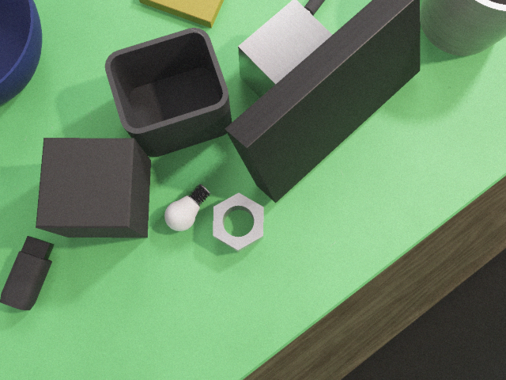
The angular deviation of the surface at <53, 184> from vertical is 90 deg.
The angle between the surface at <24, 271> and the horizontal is 0 deg.
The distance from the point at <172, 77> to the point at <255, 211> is 0.138 meters.
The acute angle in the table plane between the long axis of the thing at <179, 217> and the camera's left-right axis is 48 deg.
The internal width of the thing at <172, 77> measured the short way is 0.059 meters.
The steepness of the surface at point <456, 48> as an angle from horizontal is 81 deg.
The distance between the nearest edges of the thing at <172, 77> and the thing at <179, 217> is 0.035 meters.
